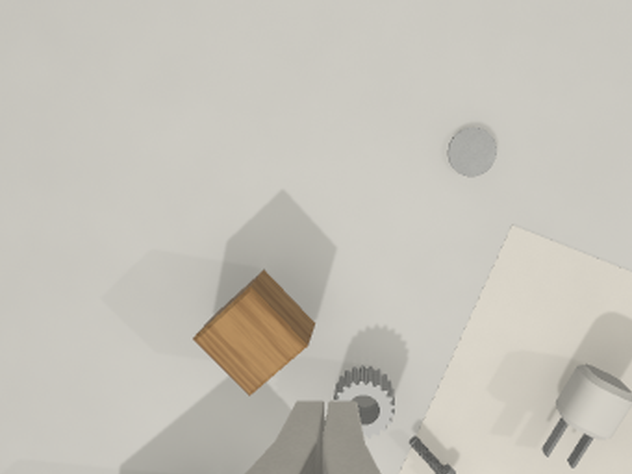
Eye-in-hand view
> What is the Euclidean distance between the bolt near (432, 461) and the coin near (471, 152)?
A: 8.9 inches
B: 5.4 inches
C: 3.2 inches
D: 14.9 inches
B
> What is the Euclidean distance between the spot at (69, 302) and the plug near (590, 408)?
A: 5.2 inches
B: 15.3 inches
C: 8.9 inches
C
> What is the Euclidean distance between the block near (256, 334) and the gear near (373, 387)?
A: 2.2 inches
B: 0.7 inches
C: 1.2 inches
A
